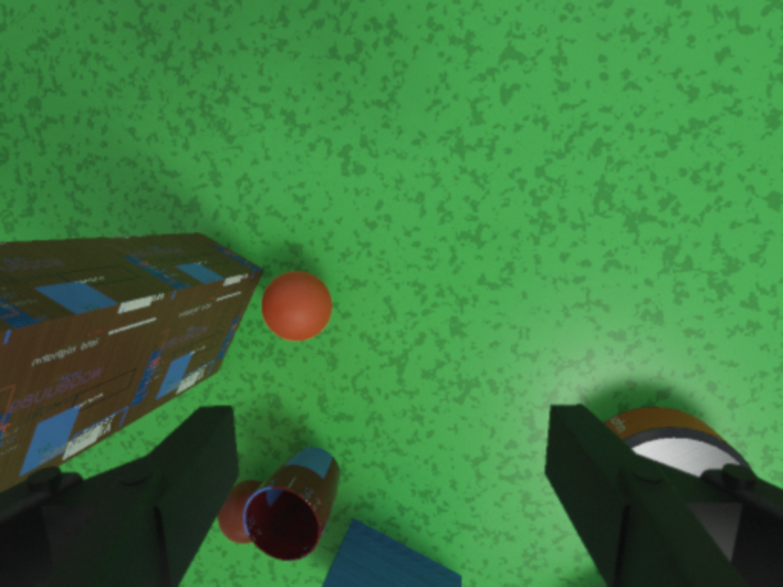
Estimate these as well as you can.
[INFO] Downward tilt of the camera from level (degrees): 76 deg
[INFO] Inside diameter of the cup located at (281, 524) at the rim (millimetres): 46 mm
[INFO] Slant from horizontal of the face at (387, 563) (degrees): 90 deg
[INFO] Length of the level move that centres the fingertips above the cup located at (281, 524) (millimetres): 152 mm
